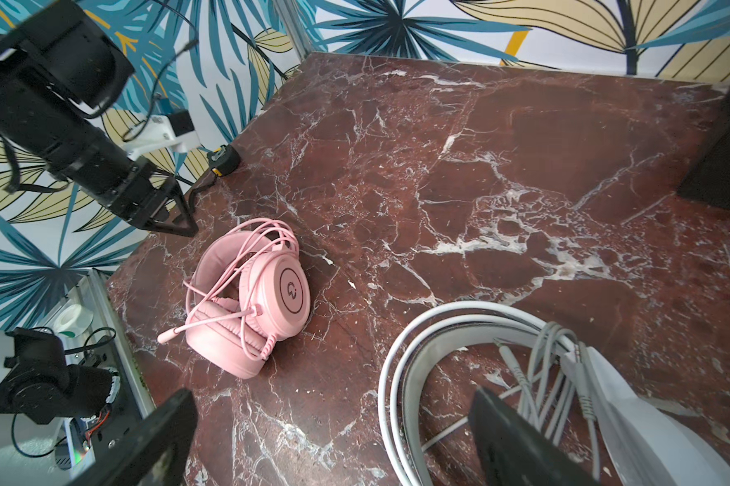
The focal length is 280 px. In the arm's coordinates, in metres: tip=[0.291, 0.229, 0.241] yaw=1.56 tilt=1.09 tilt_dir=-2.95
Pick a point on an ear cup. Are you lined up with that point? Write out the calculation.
Ear cup: pixel (214, 339)
Going straight down, the gripper lands at: (402, 424)
Offset right in the image ≈ -0.179 m
Offset up in the image ≈ 0.074 m
Image right, in the arm's axes = (cos(yaw), sin(yaw)) = (cos(1.56), sin(1.56)) = (0.011, 1.000)
Image up, in the arm's axes = (-sin(yaw), cos(yaw)) = (-1.000, 0.011)
Move = offset right × image right + offset up × image up = -0.179 × (0.011, 1.000) + 0.074 × (-1.000, 0.011) = (-0.076, -0.178) m
Goal = tip + move = (0.291, 0.229) + (-0.076, -0.178) = (0.215, 0.051) m
Distance to move = √((-0.076)² + (-0.178)²) = 0.194 m
Lined up (within 0.02 m)? 0.194 ≥ 0.02, so no
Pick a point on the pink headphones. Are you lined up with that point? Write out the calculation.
Pink headphones: pixel (269, 308)
Going straight down, the gripper lands at: (402, 424)
Offset right in the image ≈ -0.119 m
Offset up in the image ≈ 0.100 m
Image right, in the arm's axes = (cos(yaw), sin(yaw)) = (cos(1.56), sin(1.56)) = (0.011, 1.000)
Image up, in the arm's axes = (-sin(yaw), cos(yaw)) = (-1.000, 0.011)
Move = offset right × image right + offset up × image up = -0.119 × (0.011, 1.000) + 0.100 × (-1.000, 0.011) = (-0.101, -0.118) m
Goal = tip + move = (0.291, 0.229) + (-0.101, -0.118) = (0.190, 0.111) m
Distance to move = √((-0.101)² + (-0.118)²) = 0.155 m
Lined up (within 0.02 m)? 0.155 ≥ 0.02, so no
